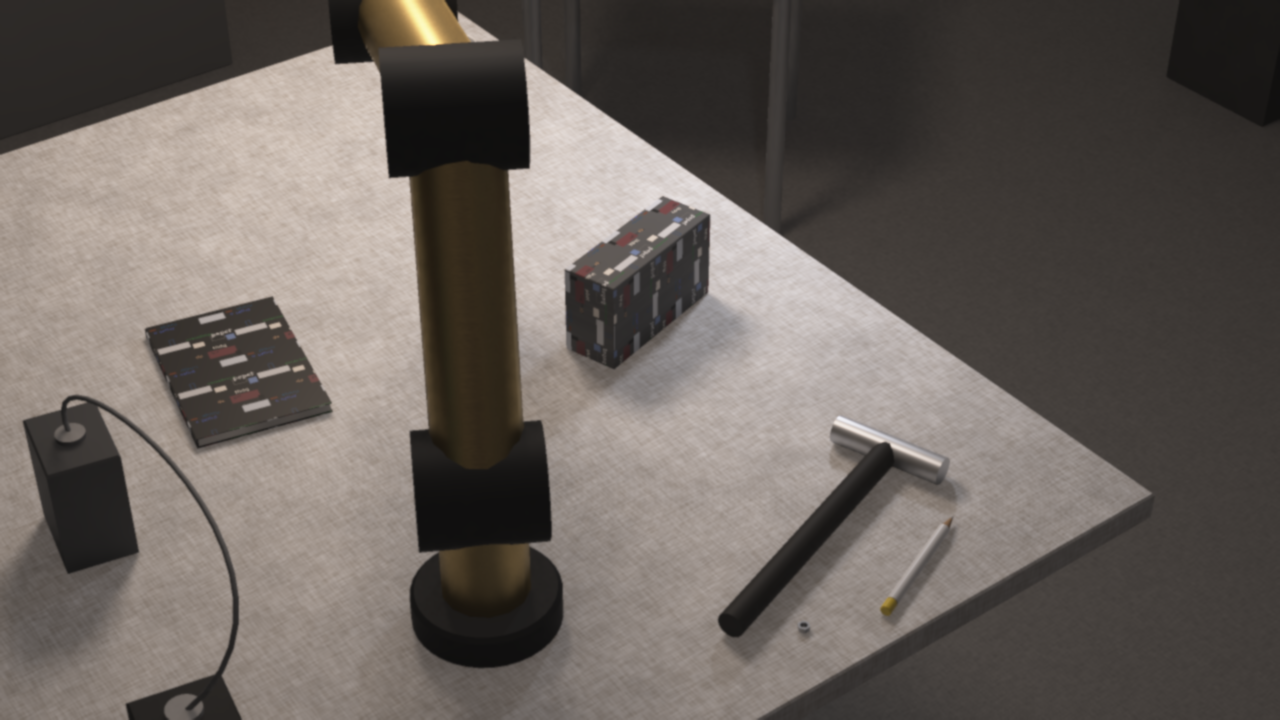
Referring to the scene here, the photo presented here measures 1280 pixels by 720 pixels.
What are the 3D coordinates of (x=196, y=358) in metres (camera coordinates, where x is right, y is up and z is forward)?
(-0.430, 0.001, 2.026)

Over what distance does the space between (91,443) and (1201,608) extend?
1.514m

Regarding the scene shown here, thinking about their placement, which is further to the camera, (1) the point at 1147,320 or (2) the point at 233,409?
(1) the point at 1147,320

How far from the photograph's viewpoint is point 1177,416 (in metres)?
2.991

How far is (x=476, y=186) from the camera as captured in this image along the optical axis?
5.079 feet

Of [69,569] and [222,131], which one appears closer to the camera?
[69,569]

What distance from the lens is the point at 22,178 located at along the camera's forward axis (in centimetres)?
230.8

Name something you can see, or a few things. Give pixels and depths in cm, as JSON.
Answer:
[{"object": "book", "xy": [237, 371], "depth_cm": 200.9}, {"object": "hammer", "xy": [832, 513], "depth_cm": 182.7}]

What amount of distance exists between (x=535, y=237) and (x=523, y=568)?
597 mm

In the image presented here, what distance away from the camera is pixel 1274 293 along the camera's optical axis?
323.5cm

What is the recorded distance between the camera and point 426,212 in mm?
1559

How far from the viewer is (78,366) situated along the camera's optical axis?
2.034m

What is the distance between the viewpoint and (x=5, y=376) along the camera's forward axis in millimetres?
2021

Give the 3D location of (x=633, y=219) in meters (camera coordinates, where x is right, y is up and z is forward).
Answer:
(-0.006, 0.139, 2.069)

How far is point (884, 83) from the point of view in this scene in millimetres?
3757

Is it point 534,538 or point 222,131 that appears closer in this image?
point 534,538

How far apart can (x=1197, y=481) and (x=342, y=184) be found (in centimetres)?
128.9

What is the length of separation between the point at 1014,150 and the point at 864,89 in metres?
0.317
